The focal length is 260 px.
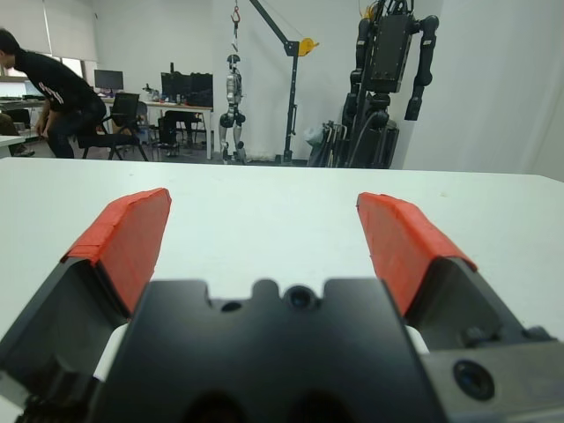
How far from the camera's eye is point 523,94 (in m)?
2.48

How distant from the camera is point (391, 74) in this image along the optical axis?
6.072 ft

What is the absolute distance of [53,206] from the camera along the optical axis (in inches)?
14.51

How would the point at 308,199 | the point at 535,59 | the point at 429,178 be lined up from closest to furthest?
the point at 308,199, the point at 429,178, the point at 535,59

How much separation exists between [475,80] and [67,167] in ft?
10.92

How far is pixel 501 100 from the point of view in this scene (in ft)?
8.27

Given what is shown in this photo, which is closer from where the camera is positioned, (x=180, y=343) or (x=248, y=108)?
(x=180, y=343)

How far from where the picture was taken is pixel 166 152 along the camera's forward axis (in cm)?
360.0

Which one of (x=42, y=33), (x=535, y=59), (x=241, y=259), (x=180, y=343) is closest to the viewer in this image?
(x=180, y=343)

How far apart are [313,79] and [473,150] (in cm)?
184.1

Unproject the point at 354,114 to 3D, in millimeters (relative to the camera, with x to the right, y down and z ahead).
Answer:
(732, -879, 2178)

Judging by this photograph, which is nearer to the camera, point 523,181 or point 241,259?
point 241,259

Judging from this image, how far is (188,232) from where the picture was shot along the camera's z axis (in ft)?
1.06

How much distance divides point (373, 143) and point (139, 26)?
326.7cm

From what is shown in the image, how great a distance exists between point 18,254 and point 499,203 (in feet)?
2.41

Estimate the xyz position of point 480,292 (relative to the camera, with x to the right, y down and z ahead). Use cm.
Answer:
(5.2, 1.7, 6.3)

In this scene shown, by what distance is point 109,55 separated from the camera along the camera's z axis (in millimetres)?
3491

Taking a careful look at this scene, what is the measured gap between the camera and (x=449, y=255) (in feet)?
0.23

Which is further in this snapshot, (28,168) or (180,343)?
(28,168)

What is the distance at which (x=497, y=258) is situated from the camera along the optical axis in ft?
1.00

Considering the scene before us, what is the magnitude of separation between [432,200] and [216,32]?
3.26 m

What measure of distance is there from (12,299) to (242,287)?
0.587ft

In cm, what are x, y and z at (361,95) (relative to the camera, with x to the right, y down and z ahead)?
(73.1, -95.4, 201.5)
